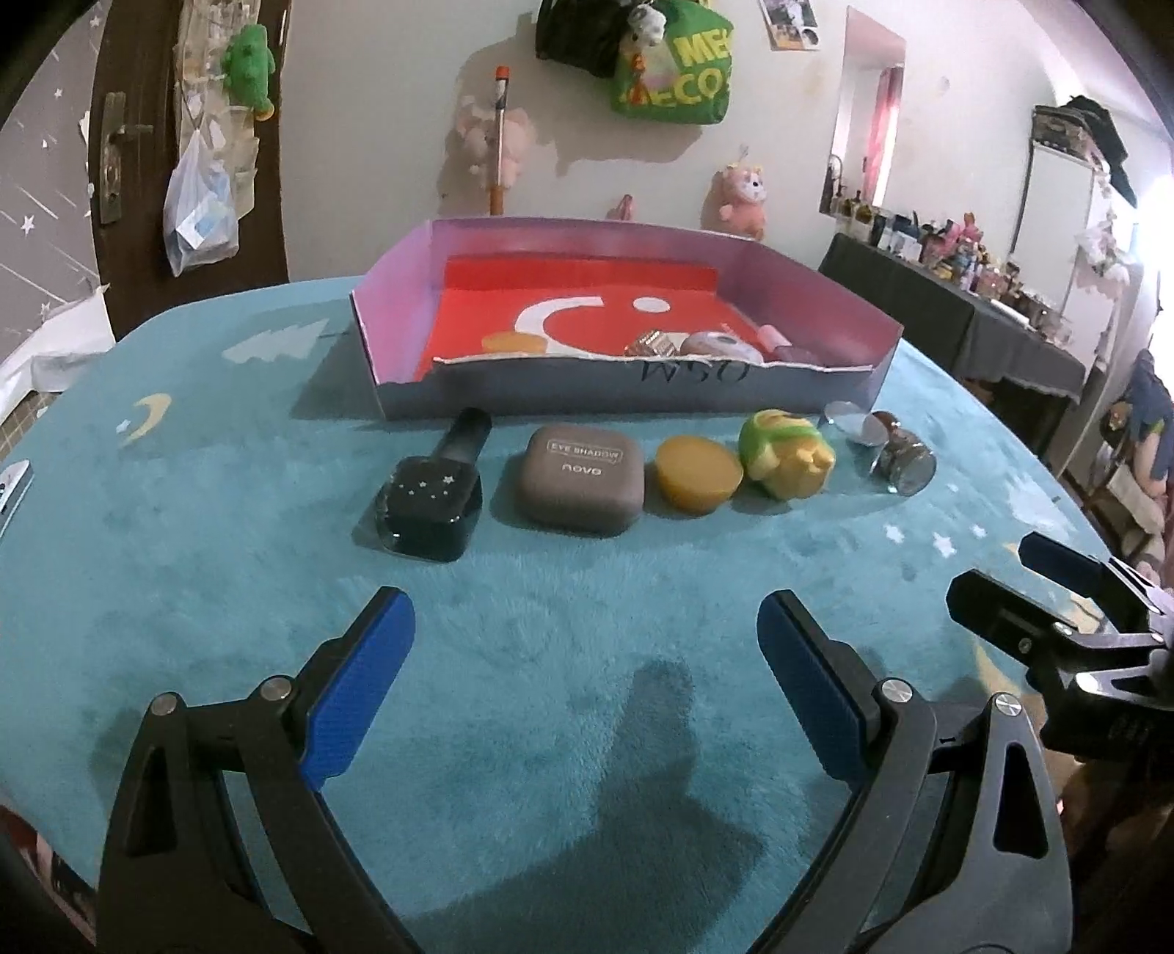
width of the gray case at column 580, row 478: 46 millimeters
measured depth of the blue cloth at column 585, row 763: 103 millimeters
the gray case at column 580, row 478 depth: 165 millimeters
